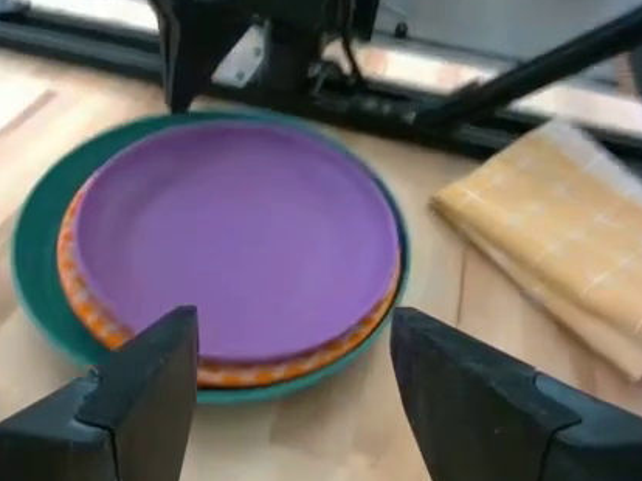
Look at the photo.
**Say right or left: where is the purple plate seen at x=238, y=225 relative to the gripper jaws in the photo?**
left

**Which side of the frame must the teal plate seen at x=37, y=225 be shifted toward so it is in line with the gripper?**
right

